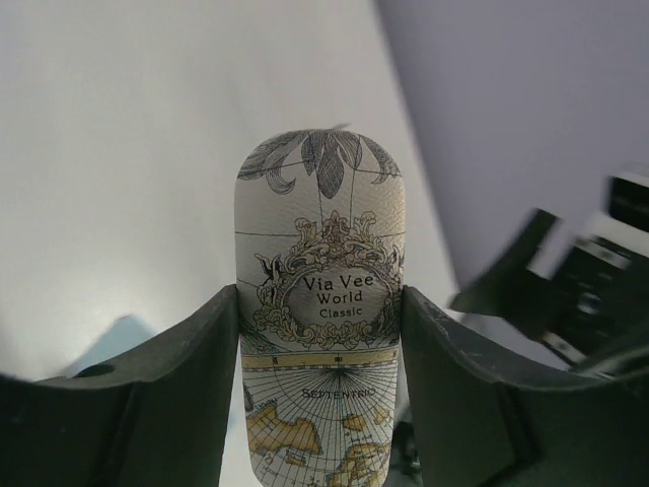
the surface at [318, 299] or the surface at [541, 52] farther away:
The surface at [541, 52]
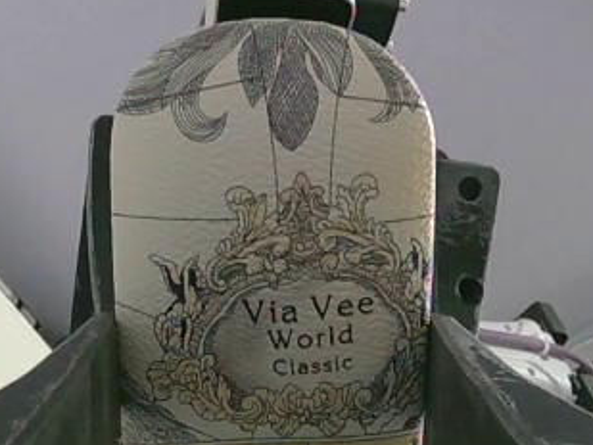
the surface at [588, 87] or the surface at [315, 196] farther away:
The surface at [588, 87]
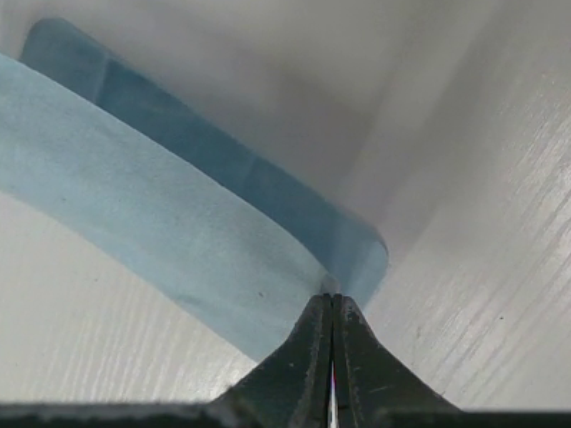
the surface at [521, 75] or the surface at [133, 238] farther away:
The surface at [133, 238]
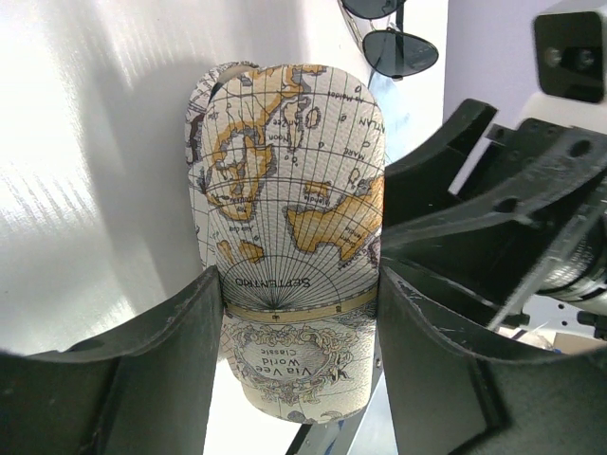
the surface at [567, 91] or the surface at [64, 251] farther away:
The surface at [567, 91]
